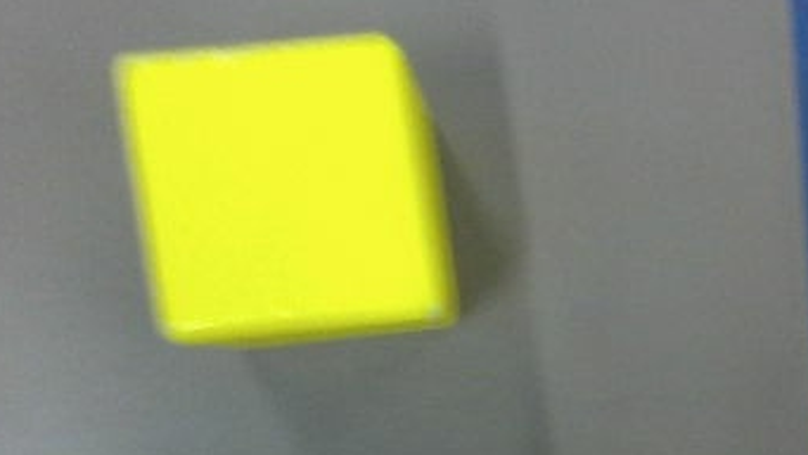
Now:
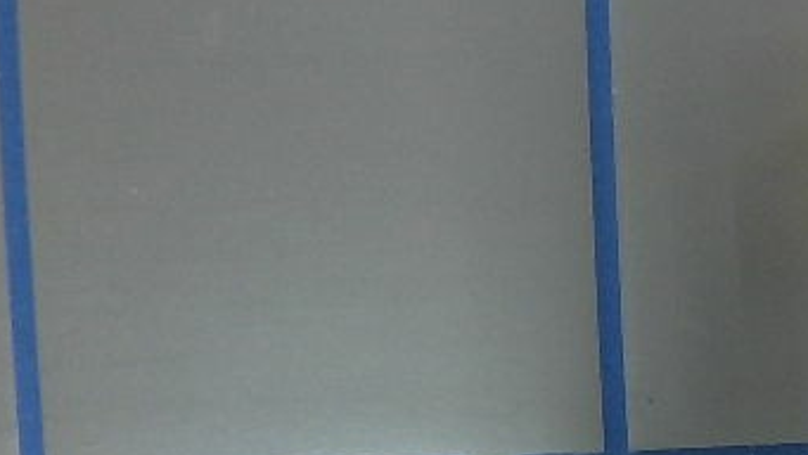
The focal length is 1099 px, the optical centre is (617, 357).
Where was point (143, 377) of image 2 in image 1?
out of view
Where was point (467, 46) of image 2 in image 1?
out of view
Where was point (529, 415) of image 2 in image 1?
out of view
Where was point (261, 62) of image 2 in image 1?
out of view
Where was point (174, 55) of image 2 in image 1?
out of view
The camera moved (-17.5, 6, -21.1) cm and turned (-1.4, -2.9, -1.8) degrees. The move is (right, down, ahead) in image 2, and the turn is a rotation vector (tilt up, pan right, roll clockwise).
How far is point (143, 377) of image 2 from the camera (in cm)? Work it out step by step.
In image 1: out of view, so can't triangulate
Estimated depth ≈ 45.0 cm
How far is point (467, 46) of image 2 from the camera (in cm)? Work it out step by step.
In image 1: out of view, so can't triangulate
Estimated depth ≈ 45.2 cm
